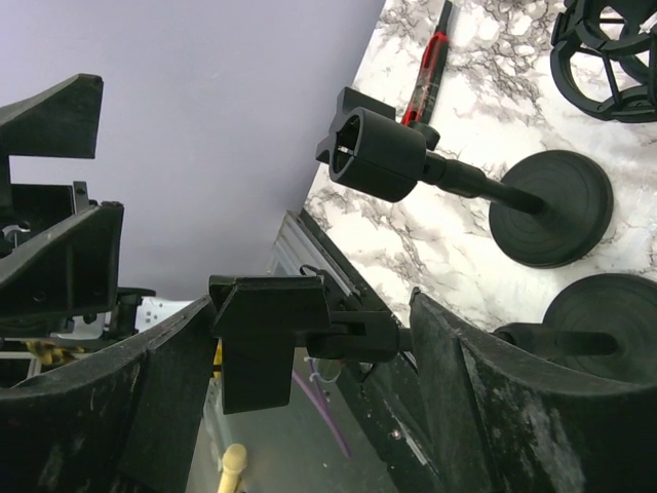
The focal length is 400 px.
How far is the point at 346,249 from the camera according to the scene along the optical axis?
0.636 meters

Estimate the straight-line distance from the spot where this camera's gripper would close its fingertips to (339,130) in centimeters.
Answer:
13.5

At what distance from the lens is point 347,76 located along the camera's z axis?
72.3 cm

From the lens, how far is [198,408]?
124mm

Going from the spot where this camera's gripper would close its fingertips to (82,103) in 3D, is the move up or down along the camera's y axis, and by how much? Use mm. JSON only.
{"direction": "up", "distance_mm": 112}

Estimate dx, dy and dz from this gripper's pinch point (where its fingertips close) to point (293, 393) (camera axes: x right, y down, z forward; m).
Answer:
(-0.061, 0.233, 0.553)

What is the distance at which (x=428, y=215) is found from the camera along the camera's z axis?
49.9cm

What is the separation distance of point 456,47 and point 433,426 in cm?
50.2

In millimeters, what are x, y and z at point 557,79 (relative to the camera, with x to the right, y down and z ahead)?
(110, -82, 193)

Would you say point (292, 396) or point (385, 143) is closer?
point (385, 143)

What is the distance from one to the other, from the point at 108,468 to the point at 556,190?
380mm

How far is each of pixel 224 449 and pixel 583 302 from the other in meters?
0.847

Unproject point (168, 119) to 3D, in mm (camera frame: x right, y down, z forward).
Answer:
(-260, -207, 643)

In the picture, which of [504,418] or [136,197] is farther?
[136,197]

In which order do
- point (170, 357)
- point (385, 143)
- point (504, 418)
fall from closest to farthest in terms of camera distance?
point (504, 418) < point (170, 357) < point (385, 143)

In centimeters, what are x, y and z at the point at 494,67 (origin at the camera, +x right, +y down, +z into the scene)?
(18.2, -20.2, 44.6)

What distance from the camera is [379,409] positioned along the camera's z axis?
0.519 meters

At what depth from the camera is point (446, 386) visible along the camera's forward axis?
10.4cm

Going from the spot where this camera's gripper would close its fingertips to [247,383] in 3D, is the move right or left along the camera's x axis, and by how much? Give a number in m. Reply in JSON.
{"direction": "left", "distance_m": 0.026}

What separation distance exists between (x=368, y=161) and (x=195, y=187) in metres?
0.576

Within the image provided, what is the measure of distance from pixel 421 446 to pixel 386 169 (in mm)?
368

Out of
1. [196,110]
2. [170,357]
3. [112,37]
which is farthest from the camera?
[196,110]

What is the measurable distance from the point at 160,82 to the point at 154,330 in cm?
61.4

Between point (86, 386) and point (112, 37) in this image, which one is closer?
point (86, 386)

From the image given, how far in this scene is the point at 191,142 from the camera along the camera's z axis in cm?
67.4

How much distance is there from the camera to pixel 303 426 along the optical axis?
2.173 ft

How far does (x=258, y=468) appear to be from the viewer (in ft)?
2.529
